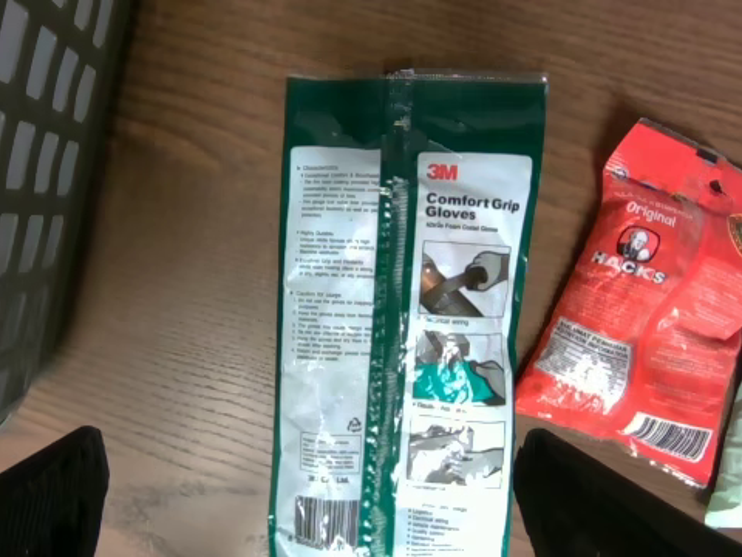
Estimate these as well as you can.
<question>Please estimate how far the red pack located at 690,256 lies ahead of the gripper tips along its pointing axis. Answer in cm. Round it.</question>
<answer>15</answer>
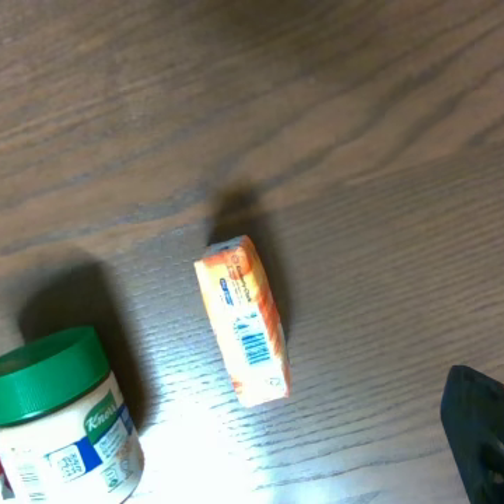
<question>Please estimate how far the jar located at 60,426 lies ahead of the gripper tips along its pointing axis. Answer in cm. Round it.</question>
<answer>8</answer>
